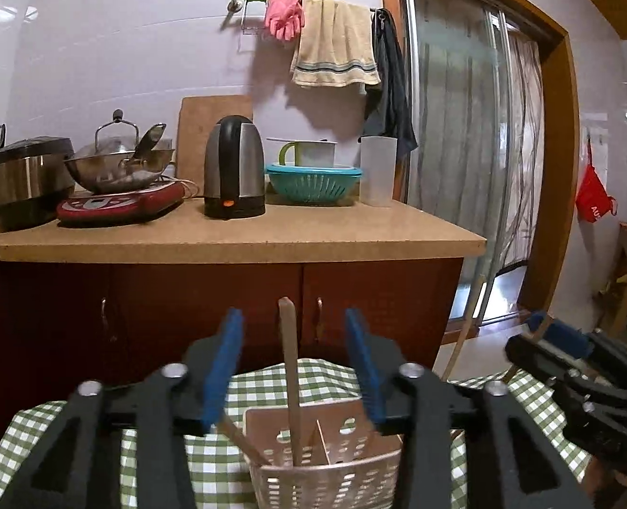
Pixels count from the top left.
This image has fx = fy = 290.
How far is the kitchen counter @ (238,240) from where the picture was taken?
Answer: around 48.5 cm
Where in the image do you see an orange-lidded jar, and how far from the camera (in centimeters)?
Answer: I don't see an orange-lidded jar.
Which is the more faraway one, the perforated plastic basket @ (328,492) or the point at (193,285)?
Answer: the point at (193,285)
